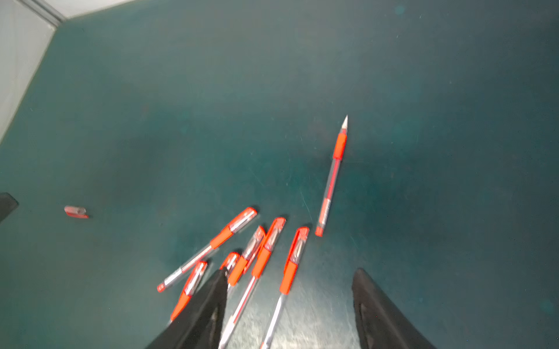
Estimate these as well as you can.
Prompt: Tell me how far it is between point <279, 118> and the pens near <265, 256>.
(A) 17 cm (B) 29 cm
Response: (A) 17 cm

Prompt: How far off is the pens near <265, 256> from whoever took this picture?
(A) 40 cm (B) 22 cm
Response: (B) 22 cm

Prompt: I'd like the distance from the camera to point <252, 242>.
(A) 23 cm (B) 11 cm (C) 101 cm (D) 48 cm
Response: (A) 23 cm

